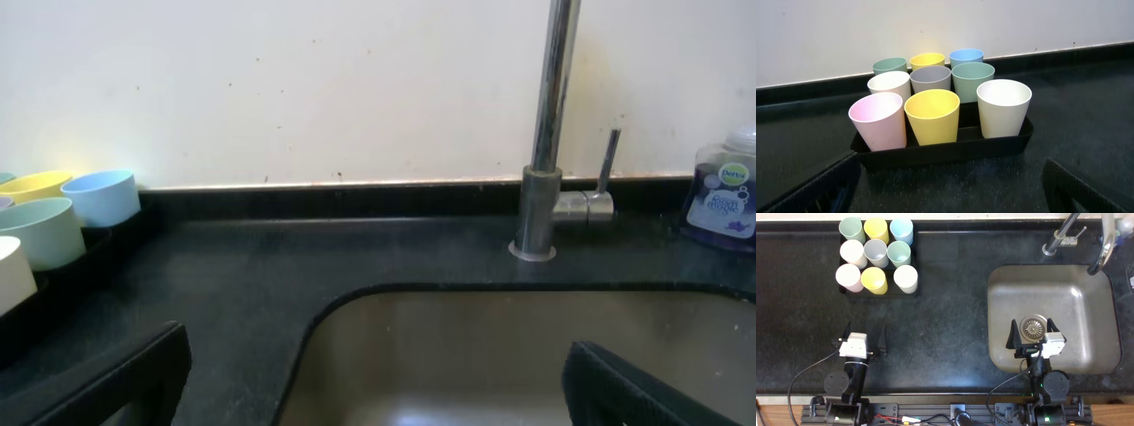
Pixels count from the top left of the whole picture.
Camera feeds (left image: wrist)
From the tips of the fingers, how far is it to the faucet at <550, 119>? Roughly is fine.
33 cm.
